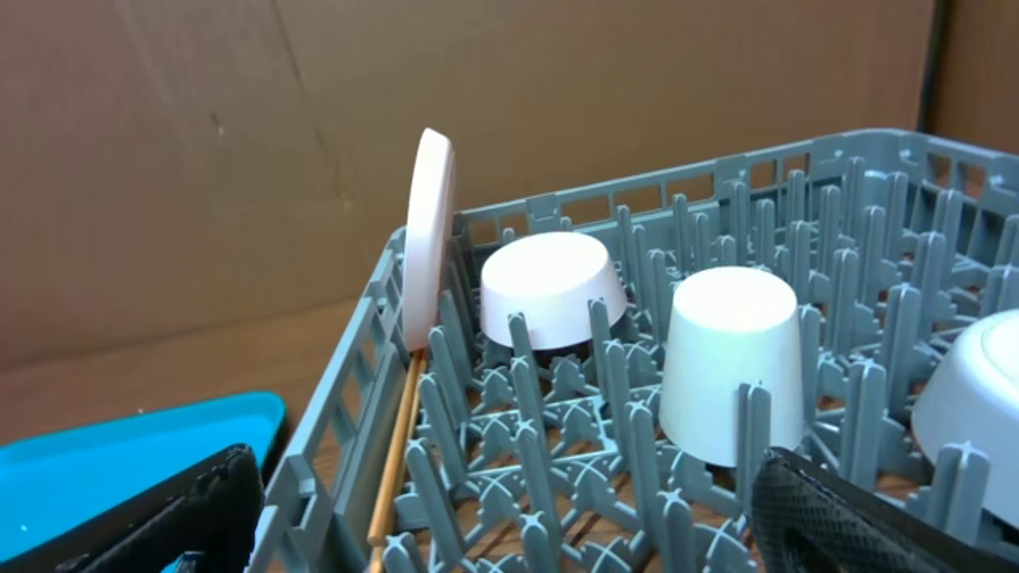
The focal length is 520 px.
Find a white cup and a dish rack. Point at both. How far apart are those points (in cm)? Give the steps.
White cup: at (734, 325), depth ≈ 23.7 cm
Dish rack: at (871, 212), depth ≈ 41.1 cm
Gap across the image ≈ 20.4 cm
Depth gap = 41.1 - 23.7 = 17.4 cm
Straight-line distance = √(gap across the image² + depth gap²) = √(20.4² + 17.4²) = 26.8 cm
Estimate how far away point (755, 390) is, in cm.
22.8
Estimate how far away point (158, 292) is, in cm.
62.5
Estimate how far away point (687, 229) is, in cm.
47.9
